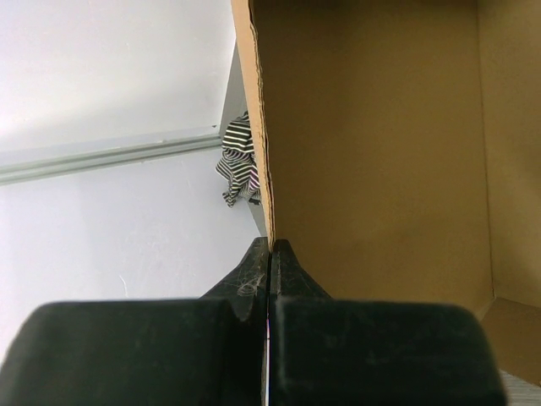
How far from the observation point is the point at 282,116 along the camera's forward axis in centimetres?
17.4

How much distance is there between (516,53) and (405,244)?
14.7cm

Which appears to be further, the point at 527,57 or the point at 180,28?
the point at 180,28

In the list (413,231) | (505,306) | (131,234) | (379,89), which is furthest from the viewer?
(131,234)

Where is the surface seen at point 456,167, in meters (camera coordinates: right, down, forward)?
(0.134, -0.027, 0.239)

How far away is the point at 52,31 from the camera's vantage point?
509 millimetres

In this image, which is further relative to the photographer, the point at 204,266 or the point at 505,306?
the point at 204,266

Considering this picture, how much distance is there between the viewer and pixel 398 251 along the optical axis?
216 millimetres

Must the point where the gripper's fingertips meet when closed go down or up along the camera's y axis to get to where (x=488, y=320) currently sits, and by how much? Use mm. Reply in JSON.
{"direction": "down", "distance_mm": 74}

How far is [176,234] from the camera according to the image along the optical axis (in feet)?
2.461

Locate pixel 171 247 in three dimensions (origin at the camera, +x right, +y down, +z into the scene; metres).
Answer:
(-0.221, 0.095, 0.734)

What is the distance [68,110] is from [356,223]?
664 mm

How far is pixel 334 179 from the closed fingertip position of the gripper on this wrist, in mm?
64

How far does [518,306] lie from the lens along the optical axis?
0.836 feet

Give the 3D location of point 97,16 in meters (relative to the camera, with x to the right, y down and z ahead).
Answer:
(-0.272, -0.294, 0.513)

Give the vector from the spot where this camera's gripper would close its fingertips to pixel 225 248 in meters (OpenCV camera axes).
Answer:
(-0.103, 0.084, 0.616)

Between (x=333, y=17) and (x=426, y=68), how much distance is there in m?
0.077

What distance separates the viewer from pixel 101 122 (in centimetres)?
70.6

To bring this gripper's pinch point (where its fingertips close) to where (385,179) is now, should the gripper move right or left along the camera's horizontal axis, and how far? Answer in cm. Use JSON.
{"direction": "right", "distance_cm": 7.4}

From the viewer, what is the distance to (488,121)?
0.808 feet

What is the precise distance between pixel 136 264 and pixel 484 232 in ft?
2.094

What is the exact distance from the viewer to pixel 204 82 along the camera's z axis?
709mm

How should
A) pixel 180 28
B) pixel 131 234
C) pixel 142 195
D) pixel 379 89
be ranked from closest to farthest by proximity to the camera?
1. pixel 379 89
2. pixel 180 28
3. pixel 131 234
4. pixel 142 195

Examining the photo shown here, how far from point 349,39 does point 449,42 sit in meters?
0.086

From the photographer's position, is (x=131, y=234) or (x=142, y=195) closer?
(x=131, y=234)

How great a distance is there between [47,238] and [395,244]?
71.0 cm

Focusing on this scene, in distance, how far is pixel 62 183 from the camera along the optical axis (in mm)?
731
